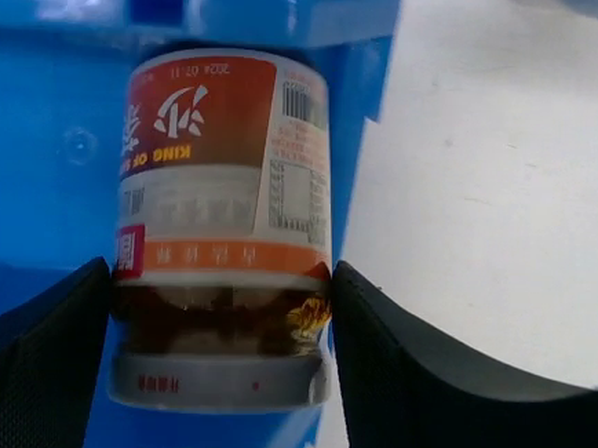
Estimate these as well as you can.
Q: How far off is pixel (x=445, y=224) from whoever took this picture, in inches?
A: ~10.4in
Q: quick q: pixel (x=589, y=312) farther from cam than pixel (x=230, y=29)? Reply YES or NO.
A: YES
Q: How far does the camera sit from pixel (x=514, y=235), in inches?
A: ~10.6in
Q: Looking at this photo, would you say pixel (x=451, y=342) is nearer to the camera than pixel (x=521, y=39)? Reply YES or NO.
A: YES
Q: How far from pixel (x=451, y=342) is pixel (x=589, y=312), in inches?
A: ~9.5in
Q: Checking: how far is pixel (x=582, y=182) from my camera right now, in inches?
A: ~10.3in
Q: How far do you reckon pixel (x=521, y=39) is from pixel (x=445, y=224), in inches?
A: ~3.4in
